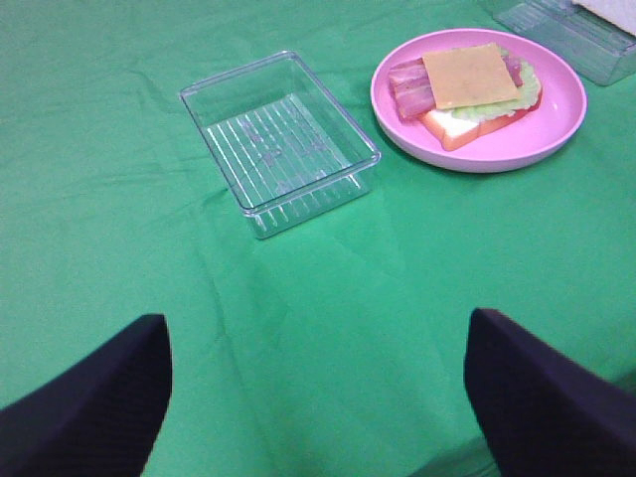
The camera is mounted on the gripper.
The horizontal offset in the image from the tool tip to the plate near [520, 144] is 21 centimetres right.
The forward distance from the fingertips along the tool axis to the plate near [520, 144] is 37 centimetres.
